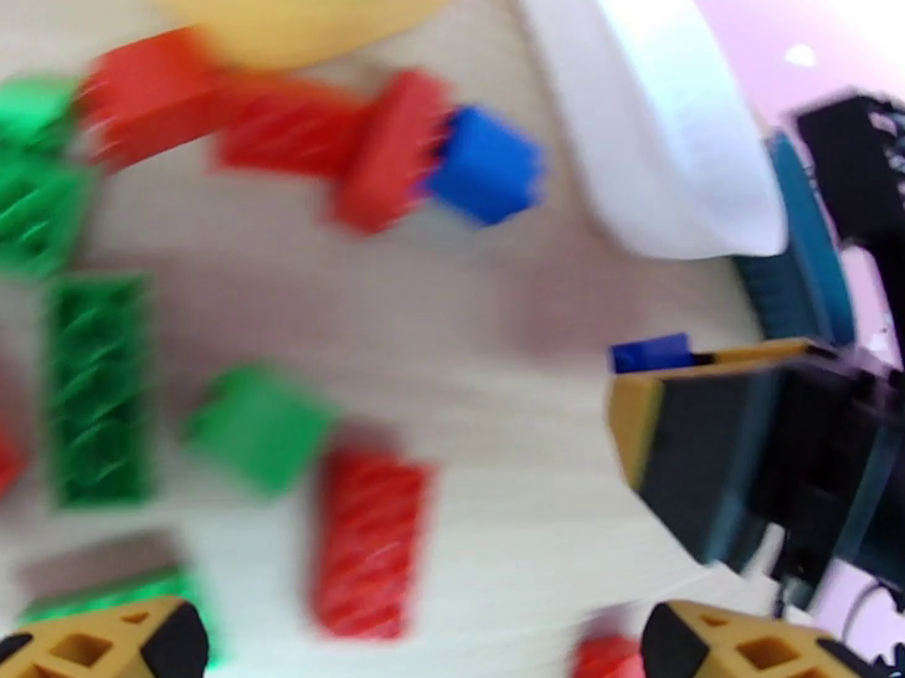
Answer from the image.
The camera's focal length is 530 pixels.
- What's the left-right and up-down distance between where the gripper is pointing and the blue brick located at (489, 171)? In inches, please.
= 1.0 right, 2.7 up
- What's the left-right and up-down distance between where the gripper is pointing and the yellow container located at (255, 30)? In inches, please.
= 2.3 left, 5.0 up
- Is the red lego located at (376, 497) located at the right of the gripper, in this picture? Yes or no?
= no
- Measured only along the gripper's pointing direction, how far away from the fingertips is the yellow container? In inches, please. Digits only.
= 4.8
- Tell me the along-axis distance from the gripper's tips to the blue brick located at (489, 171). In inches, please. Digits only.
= 5.5
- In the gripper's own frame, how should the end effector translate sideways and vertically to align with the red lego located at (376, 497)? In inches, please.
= 0.6 left, 0.9 down
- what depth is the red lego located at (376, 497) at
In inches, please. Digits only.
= 6.4
